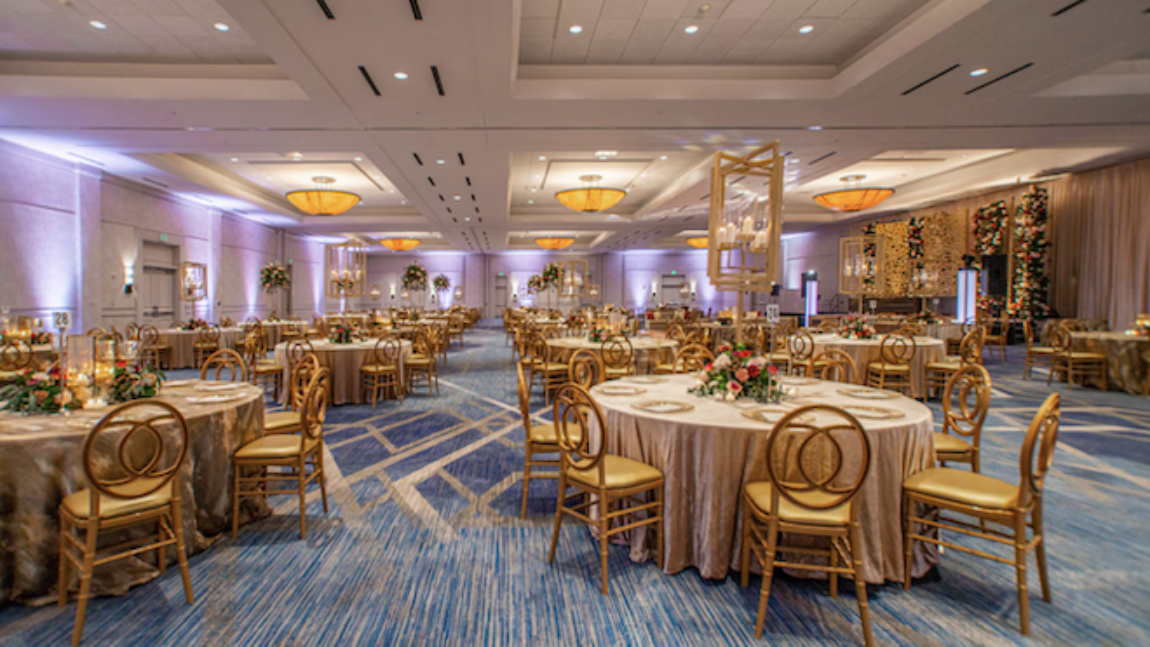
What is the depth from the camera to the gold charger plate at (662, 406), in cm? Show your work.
Edges: (632, 406), (693, 406)
Real span across the line of sight: about 35.3 cm
Apparent span = 693 - 632 = 61 px
Focal length: about 530 px
Depth = focal length * real span / apparent span = 530 * 35.3 / 61 = 306.7 cm
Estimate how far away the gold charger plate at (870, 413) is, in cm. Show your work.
Edges: (848, 411), (904, 413)
Real span across the line of sight: about 30.7 cm
Apparent span = sqrt((904 - 848)^2 + (413 - 411)^2) = 56 px
Depth = focal length * real span / apparent span = 530 * 30.7 / 56 = 290.6 cm
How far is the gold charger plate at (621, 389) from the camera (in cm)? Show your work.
Edges: (596, 389), (646, 390)
Real span across the line of sight: about 33.5 cm
Apparent span = sqrt((646 - 596)^2 + (390 - 389)^2) = 50 px
Depth = focal length * real span / apparent span = 530 * 33.5 / 50 = 355.1 cm
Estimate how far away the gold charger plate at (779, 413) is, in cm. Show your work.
Edges: (742, 413), (815, 417)
Real span across the line of sight: about 40.0 cm
Apparent span = sqrt((815 - 742)^2 + (417 - 413)^2) = 73 px
Depth = focal length * real span / apparent span = 530 * 40.0 / 73 = 290.4 cm
